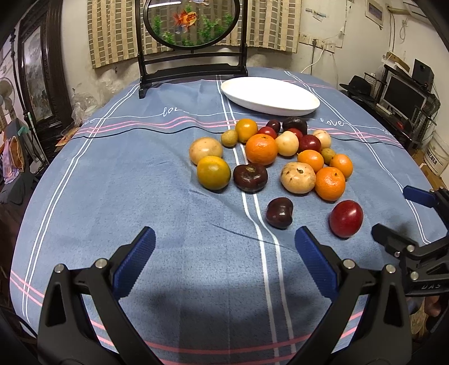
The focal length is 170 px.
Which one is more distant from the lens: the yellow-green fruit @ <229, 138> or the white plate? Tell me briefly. The white plate.
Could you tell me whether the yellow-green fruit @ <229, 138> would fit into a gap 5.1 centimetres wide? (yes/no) Yes.
